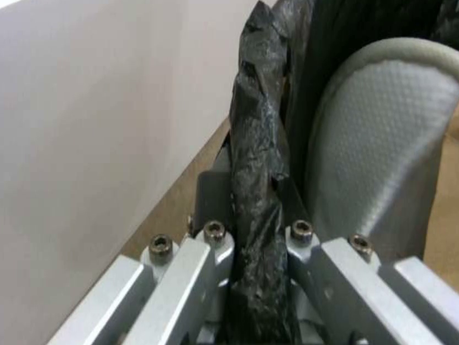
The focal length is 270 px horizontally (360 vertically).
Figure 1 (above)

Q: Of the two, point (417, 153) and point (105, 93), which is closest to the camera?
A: point (417, 153)
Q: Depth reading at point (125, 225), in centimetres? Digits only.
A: 49.0
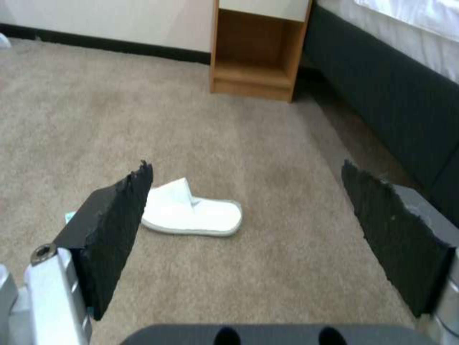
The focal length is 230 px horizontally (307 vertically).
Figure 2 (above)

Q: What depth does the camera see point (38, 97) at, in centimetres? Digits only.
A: 88.6
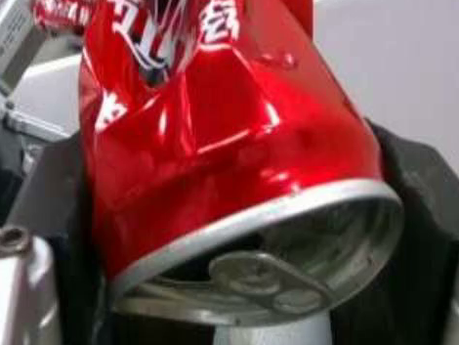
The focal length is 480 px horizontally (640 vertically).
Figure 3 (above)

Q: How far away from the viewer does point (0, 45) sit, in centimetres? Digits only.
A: 24.5
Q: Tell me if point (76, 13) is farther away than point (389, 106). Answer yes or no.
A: No
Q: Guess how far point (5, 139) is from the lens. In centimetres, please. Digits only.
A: 25.4
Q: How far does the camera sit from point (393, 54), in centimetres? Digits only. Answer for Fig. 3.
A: 69.8
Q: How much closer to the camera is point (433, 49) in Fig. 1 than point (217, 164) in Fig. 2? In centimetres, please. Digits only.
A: 62.0
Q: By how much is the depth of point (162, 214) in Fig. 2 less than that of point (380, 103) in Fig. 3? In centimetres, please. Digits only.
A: 15.7
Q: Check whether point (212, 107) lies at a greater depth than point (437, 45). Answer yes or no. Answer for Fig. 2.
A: Yes
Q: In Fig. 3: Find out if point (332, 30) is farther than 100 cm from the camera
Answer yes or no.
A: No
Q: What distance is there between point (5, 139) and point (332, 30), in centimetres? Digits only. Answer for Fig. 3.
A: 50.2
